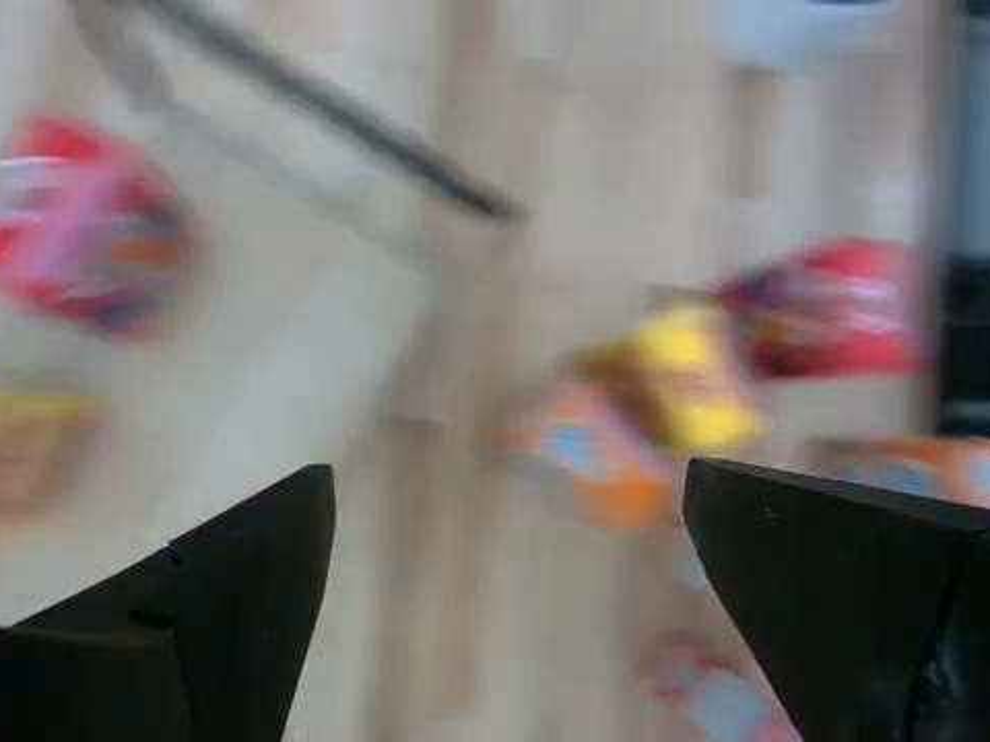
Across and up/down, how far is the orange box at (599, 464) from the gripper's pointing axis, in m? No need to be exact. right: 0.06 m and down: 0.10 m
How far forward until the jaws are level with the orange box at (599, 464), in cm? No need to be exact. 20 cm
